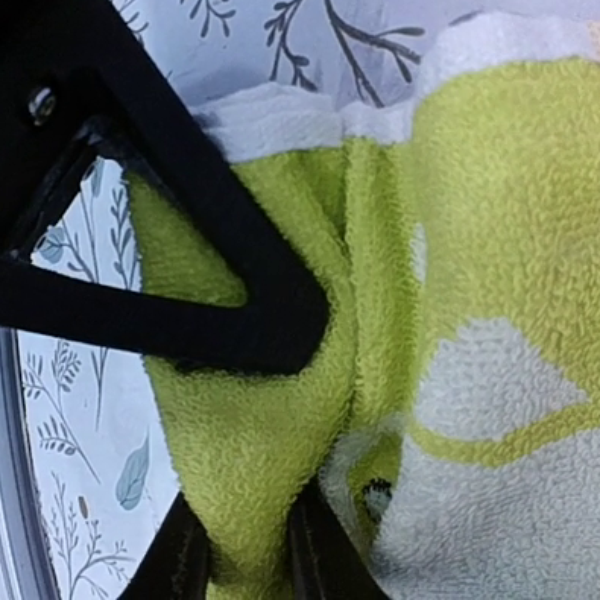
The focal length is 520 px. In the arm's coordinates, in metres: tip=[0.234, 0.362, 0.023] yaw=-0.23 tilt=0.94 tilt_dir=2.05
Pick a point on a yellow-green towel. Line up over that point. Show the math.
Yellow-green towel: at (505, 410)
Going straight down, the gripper lands at: (301, 478)
Error right in the image ≈ 0.049 m
Error up in the image ≈ 0.019 m
Image right, in the arm's axes = (cos(yaw), sin(yaw)) = (cos(-0.23), sin(-0.23)) = (0.974, -0.228)
Image up, in the arm's axes = (-sin(yaw), cos(yaw)) = (0.228, 0.974)
Move = error right * image right + error up * image up = 0.049 * (0.974, -0.228) + 0.019 * (0.228, 0.974) = (0.052, 0.007) m
New position = tip + move = (0.234, 0.362) + (0.052, 0.007) = (0.286, 0.369) m
Distance to move = sqrt(0.052^2 + 0.007^2) = 0.052 m
Already lined up (within 0.02 m)? 0.052 >= 0.02, so no
